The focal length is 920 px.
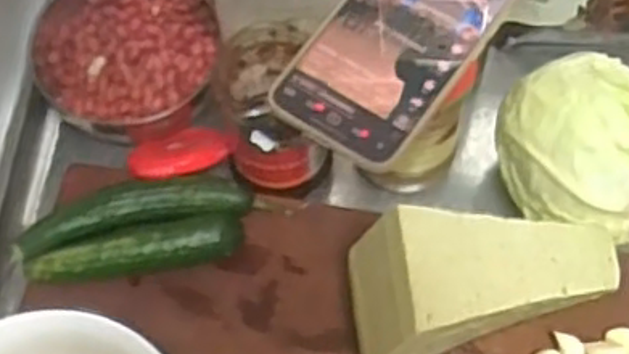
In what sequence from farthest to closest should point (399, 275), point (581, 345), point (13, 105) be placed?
point (13, 105)
point (581, 345)
point (399, 275)

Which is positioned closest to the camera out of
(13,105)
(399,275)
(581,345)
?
(399,275)

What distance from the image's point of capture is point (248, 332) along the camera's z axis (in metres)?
0.536

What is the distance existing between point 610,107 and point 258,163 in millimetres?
210

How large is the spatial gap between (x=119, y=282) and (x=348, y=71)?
192 millimetres

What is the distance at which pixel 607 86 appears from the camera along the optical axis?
50.6cm

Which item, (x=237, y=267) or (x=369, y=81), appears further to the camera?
(x=237, y=267)

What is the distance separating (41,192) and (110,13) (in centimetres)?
12.6

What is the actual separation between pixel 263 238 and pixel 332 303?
5.8cm

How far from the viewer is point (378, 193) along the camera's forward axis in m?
0.613

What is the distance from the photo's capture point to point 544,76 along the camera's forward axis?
1.735 ft

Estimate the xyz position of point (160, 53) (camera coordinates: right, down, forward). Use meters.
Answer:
(-0.100, -0.079, 0.615)

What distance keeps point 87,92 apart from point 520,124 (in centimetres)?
27.3

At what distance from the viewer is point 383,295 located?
47.2cm

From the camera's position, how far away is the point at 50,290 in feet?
1.797

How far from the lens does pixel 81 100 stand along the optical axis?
60.0 centimetres

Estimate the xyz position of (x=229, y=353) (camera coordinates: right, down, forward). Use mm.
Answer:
(-49, 102, 532)

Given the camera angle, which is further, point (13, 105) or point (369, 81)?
point (13, 105)

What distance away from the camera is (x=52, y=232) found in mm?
536

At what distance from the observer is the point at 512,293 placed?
464mm

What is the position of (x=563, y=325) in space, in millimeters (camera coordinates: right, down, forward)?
(145, 87, 528)

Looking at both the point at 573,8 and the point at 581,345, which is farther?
the point at 573,8
